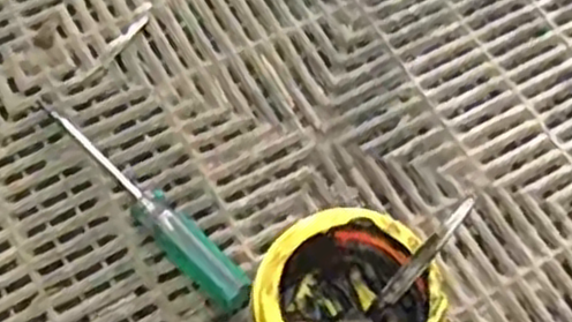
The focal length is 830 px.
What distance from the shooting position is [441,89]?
1.932ft

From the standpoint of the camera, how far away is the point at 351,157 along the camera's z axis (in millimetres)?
562

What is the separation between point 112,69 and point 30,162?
83 mm

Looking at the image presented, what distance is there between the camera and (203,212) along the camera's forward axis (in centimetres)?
53.7

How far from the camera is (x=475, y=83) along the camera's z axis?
0.59 meters

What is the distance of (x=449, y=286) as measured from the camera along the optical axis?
0.53 m

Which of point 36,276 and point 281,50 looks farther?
point 281,50

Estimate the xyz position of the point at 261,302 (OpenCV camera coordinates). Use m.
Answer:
(-0.013, 0.075, 0.450)

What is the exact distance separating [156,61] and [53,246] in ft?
0.47

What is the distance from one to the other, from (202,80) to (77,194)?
0.11m

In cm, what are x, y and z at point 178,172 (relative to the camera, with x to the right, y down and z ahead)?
(-7.0, 0.7, 54.2)

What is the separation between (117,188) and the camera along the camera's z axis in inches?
20.75

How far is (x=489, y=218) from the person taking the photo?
552 mm

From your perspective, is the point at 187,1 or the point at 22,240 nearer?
the point at 22,240

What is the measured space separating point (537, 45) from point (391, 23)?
0.354 feet

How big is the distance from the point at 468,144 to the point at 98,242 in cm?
25.4

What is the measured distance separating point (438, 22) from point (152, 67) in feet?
0.69

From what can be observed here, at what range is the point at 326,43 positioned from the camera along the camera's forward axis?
0.59 meters

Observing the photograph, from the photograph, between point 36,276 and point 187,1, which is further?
point 187,1

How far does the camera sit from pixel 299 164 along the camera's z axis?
0.55 metres

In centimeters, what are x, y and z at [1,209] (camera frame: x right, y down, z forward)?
(-17.8, 3.0, 51.9)
